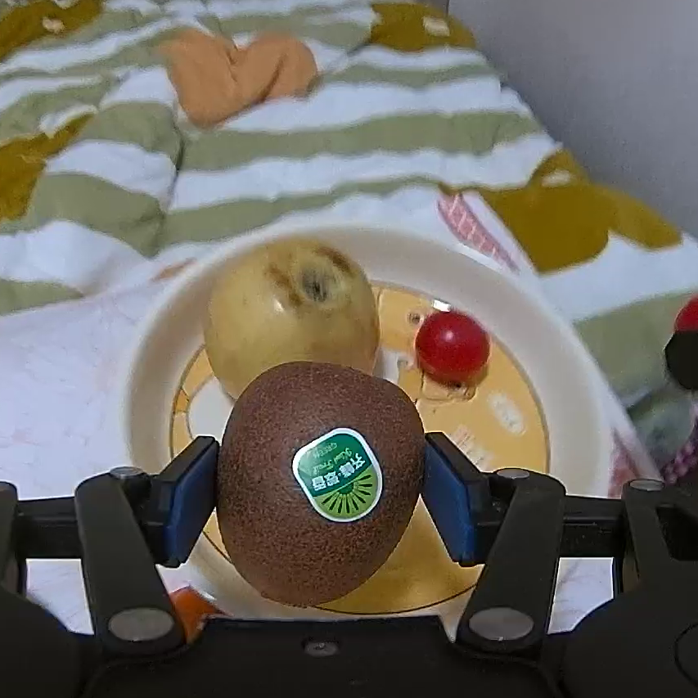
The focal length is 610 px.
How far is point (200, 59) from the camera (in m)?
0.749
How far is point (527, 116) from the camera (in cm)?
76.8
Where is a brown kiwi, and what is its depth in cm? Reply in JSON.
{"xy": [321, 454], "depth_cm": 13.1}
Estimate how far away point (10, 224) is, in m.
0.553
